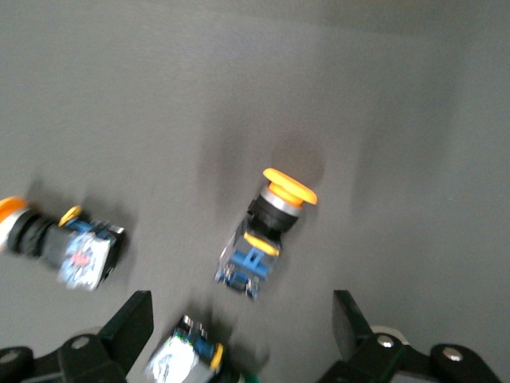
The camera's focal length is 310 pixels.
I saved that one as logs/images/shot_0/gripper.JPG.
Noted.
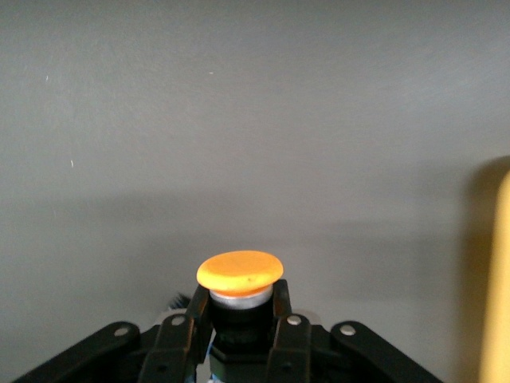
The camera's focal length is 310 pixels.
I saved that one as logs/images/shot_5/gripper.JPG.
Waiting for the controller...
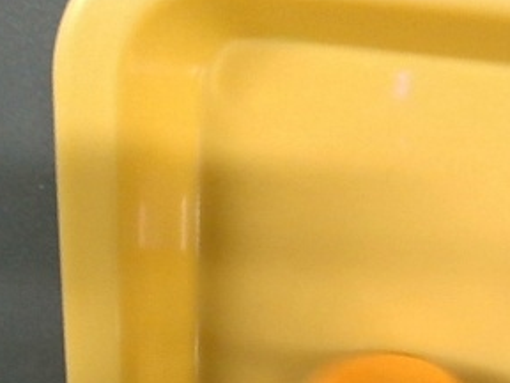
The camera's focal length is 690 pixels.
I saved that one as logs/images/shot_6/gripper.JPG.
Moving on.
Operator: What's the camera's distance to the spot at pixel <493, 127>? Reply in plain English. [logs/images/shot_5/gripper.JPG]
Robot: Somewhere near 26.7 cm.
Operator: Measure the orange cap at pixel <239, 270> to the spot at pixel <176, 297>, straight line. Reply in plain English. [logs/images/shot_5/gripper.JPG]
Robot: roughly 22.1 cm
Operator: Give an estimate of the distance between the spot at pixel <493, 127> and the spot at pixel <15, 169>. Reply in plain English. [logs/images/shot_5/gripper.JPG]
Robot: Looks like 45.5 cm.
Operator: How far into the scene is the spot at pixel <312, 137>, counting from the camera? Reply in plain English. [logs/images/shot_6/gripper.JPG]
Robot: It's roughly 18.4 cm from the lens.
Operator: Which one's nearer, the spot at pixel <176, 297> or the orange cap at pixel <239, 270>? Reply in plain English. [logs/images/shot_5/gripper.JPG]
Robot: The closer one is the orange cap at pixel <239, 270>.
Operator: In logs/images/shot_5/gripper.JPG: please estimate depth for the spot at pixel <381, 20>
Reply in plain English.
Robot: Close to 25.7 cm.
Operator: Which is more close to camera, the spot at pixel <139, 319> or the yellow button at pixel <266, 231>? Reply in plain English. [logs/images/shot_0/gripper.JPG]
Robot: Going with the spot at pixel <139, 319>.
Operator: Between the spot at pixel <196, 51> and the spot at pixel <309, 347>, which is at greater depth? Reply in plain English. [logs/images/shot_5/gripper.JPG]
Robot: The farther one is the spot at pixel <196, 51>.
